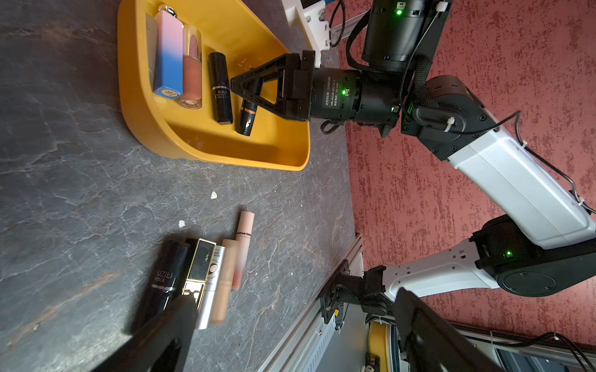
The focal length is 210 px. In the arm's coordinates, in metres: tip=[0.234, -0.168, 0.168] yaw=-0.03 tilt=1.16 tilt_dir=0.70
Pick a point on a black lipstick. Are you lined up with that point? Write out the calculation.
Black lipstick: at (247, 117)
Where the gripper would land, going straight down: (128, 269)
Gap right in the picture ≈ 0.103 m
Gap up in the picture ≈ 0.169 m
Picture right, in the arm's axes = (cos(yaw), sin(yaw)) = (cos(-0.03), sin(-0.03)) = (1.000, -0.030)
Picture up, in the arm's axes = (-sin(yaw), cos(yaw)) = (0.030, 1.000)
Move = gap right × picture right + gap up × picture up = 0.103 × (1.000, -0.030) + 0.169 × (0.030, 1.000) = (0.108, 0.166) m
Target = tip + move = (0.234, -0.168) + (0.108, 0.166) = (0.342, -0.002) m
Distance to move = √(0.108² + 0.166²) = 0.198 m
Lined up (within 0.02 m)? 0.198 ≥ 0.02, so no
